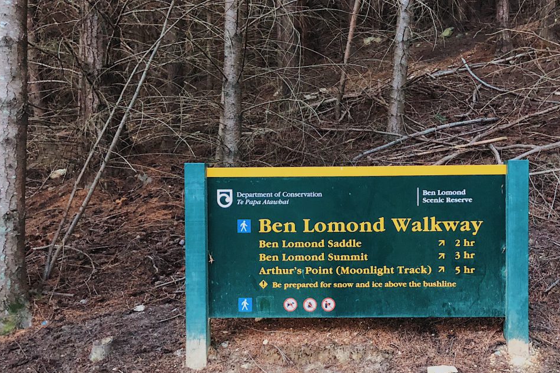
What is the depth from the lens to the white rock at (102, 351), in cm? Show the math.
Edge pixels: (113, 337), (90, 361)
Actual size across the line of sight ≈ 24.2 cm
Size in the image = √((113 - 90)² + (361 - 337)²) = 33 px
Focal length ≈ 560 px
Distance from the camera = focal length × actual size / size in the image = 560 × 24.2 / 33 = 410.7 cm
